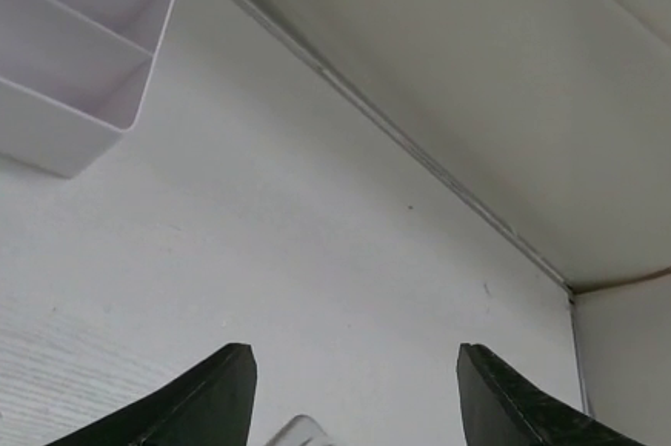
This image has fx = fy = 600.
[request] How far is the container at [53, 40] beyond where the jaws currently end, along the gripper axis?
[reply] 25.2 centimetres.
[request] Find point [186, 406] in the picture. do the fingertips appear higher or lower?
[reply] Higher.
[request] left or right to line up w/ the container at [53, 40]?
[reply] Left.
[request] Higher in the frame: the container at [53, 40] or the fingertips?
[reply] The container at [53, 40].
